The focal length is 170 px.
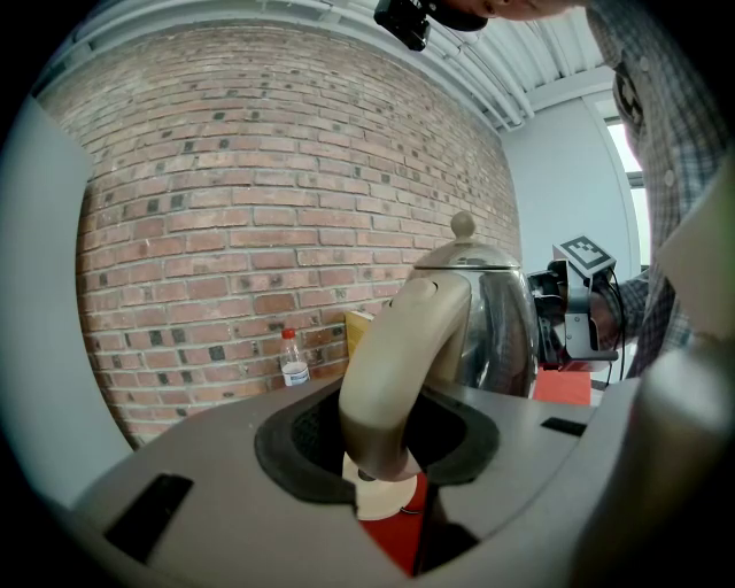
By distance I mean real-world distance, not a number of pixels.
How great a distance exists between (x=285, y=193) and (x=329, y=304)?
0.343 metres

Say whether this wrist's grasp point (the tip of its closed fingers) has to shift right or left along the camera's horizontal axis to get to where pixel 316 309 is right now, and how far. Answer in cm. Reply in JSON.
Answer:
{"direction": "left", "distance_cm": 16.4}

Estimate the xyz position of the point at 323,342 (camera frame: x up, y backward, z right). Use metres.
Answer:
(-0.157, -0.498, -0.142)

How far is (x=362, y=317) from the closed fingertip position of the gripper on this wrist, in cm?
31.7

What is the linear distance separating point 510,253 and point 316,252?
1511 mm

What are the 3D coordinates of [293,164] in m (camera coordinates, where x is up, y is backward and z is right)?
(0.367, -0.418, -0.226)

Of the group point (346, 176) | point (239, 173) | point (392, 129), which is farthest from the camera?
point (392, 129)

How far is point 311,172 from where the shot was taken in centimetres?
44.7

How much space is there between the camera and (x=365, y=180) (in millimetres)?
535

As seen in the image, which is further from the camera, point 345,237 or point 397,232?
point 397,232

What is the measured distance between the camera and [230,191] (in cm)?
34.4

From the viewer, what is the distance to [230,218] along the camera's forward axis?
0.355 m

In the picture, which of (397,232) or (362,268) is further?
(397,232)

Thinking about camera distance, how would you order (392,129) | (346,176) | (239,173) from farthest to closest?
1. (392,129)
2. (346,176)
3. (239,173)

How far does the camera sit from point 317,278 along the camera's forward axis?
0.482 m

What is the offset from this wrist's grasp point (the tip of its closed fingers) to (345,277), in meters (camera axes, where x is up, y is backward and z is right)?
(0.093, -0.412, -0.086)

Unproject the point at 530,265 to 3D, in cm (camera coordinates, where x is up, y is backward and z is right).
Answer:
(24.3, -136.2, 158.0)

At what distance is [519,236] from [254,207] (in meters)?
2.033

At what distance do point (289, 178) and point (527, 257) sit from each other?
2027 mm

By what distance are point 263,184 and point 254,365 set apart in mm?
497

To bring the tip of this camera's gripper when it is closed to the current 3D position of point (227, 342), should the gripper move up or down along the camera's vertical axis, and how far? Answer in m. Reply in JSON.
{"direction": "down", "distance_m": 0.084}

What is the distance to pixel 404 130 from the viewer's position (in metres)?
0.606

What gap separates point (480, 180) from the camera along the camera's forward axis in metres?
0.933

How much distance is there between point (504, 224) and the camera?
1133 millimetres

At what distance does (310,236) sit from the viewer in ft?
1.521

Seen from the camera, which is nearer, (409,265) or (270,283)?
(270,283)

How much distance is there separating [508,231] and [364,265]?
1.370 m
